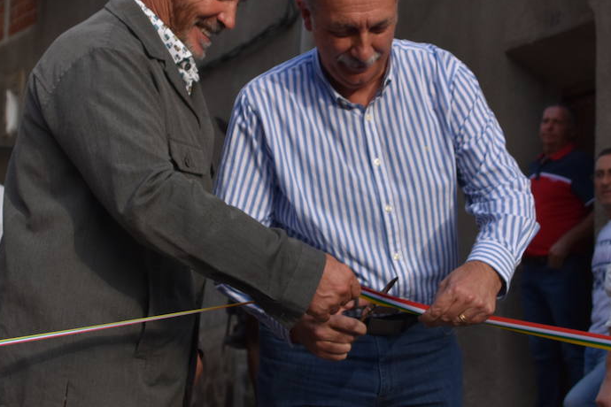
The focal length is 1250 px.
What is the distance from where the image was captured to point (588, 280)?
7025mm

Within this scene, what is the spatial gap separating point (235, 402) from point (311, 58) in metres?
7.82

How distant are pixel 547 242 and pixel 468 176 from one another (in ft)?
13.1

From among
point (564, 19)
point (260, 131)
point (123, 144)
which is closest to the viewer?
point (123, 144)

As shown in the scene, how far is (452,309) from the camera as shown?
2779 mm

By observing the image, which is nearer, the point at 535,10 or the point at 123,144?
the point at 123,144

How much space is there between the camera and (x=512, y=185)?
10.2 ft

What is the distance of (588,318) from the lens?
7033mm

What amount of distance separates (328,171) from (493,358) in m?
4.88

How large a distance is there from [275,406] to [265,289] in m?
0.56

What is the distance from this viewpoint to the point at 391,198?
3046 millimetres

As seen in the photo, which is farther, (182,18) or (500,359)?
(500,359)

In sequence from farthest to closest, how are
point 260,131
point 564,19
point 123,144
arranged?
point 564,19 > point 260,131 > point 123,144

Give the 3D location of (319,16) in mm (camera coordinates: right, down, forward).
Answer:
(33, -454, 3018)

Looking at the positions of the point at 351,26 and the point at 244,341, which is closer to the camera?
the point at 351,26

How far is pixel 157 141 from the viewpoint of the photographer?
2.61 m

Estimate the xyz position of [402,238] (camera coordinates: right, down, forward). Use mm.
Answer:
(237, 85, 3051)

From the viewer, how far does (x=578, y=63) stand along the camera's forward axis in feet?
24.9

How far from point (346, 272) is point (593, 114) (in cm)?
575

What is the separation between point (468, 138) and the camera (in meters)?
3.15

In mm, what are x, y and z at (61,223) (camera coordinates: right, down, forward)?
(-512, 42, 2641)

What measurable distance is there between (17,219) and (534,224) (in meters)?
1.27

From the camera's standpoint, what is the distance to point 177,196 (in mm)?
2533
